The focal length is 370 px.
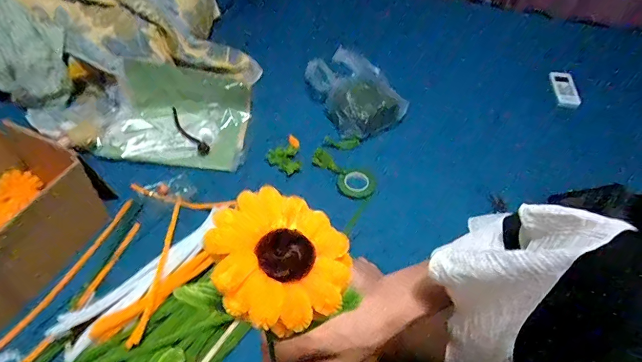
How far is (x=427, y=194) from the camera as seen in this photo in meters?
0.65

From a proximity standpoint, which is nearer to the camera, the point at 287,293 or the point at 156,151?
the point at 287,293

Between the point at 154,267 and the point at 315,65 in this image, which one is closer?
the point at 154,267

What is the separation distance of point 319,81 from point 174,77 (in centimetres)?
30.7

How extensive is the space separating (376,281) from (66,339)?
0.45 meters

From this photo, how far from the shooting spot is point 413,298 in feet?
1.11

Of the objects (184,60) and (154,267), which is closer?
(154,267)

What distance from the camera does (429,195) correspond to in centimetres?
65.1

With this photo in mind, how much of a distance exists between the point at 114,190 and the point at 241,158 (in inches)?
9.49

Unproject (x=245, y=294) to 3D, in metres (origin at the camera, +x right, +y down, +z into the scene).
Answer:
(-0.031, 0.047, 0.155)

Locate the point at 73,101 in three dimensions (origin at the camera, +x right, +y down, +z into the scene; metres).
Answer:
(-0.542, -0.173, 0.818)

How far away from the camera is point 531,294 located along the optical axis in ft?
0.84

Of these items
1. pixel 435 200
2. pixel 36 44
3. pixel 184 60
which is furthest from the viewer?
pixel 184 60

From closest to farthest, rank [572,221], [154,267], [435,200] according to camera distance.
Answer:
[572,221], [154,267], [435,200]

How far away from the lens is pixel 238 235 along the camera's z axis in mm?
167

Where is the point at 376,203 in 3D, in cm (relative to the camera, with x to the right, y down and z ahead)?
(10.6, 4.4, 72.0)

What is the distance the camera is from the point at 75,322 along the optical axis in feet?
1.68

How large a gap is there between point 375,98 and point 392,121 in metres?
0.07

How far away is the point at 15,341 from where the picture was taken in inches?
21.00

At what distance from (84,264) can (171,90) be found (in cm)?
37.6

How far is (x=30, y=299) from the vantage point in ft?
1.77

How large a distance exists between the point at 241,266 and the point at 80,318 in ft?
1.60

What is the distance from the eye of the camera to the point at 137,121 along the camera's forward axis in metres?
0.80
